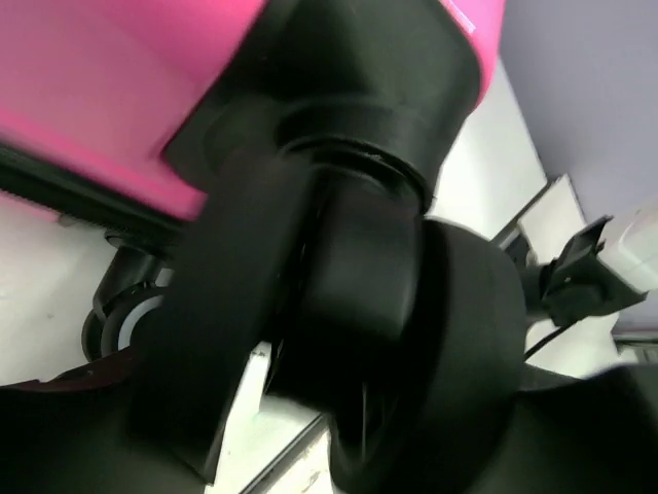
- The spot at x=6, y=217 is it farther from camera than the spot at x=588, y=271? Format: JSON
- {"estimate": false}
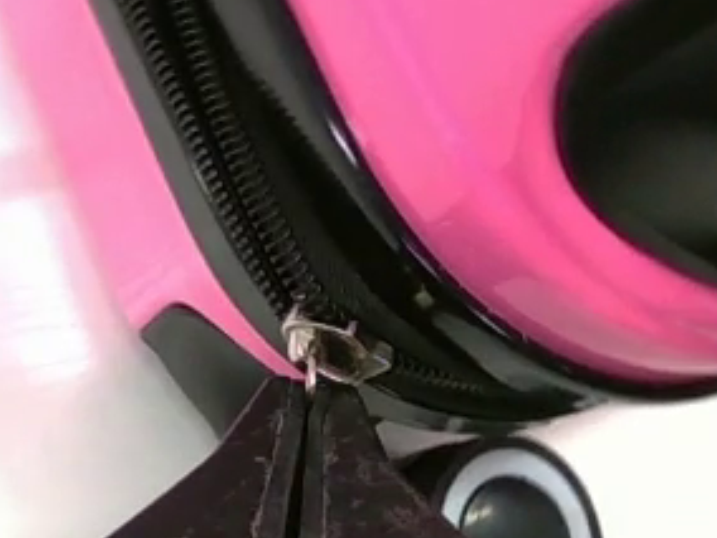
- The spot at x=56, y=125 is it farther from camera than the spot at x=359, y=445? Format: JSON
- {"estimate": true}
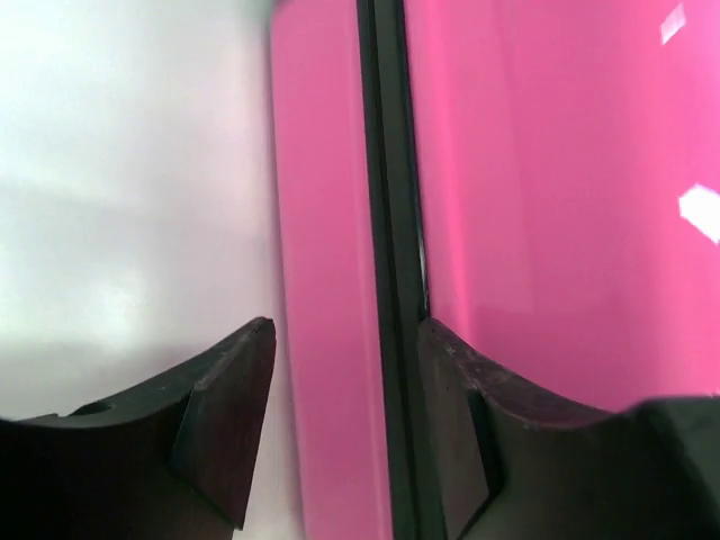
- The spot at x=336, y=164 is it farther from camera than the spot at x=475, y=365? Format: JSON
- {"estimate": true}
